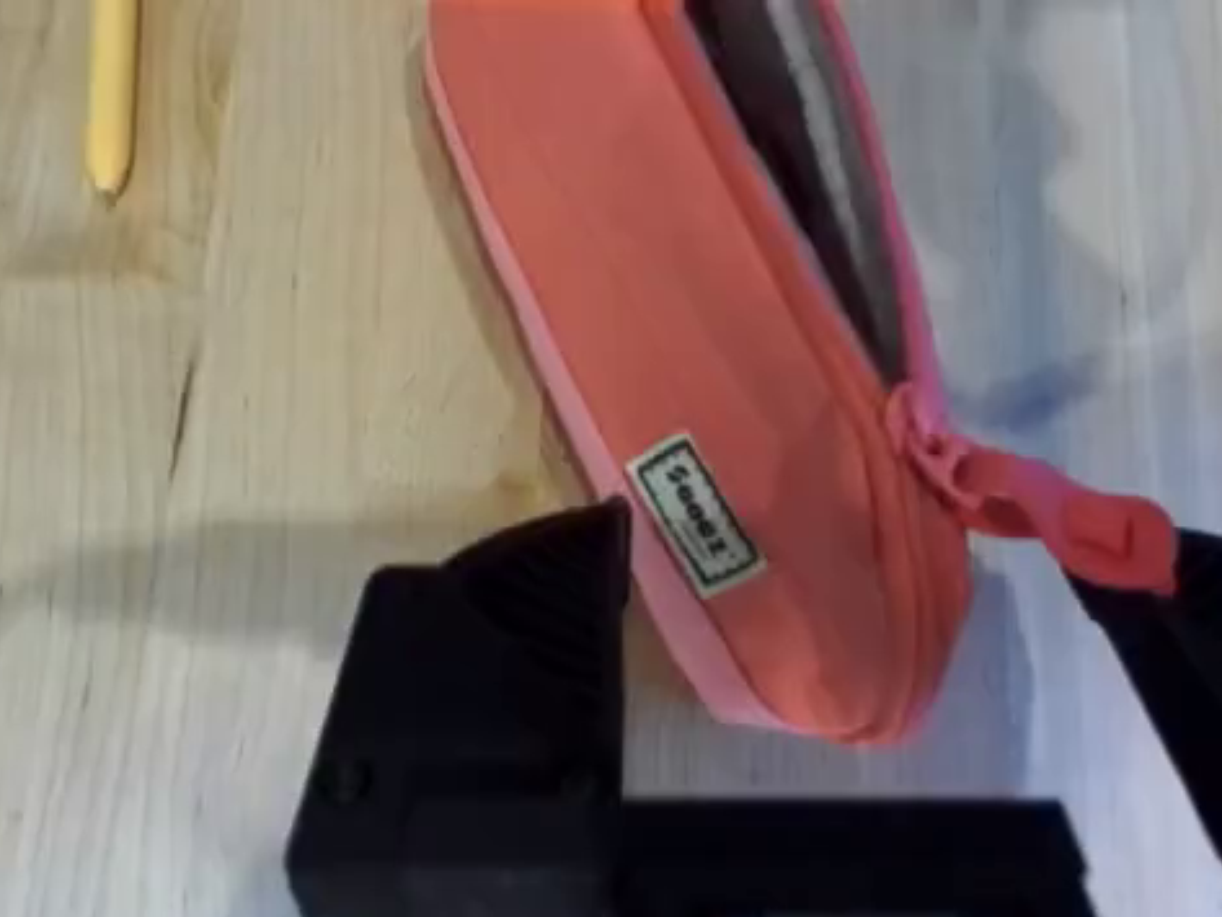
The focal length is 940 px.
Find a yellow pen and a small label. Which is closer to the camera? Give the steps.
Yellow pen: at (112, 102), depth ≈ 24.5 cm
Small label: at (722, 559), depth ≈ 20.9 cm
Compare the depths: 20.9 < 24.5
Closer to the camera: small label
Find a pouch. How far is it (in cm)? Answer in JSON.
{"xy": [698, 241], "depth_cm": 20.5}
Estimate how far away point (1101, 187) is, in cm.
31.2
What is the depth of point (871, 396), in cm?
17.9
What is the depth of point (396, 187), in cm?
26.2
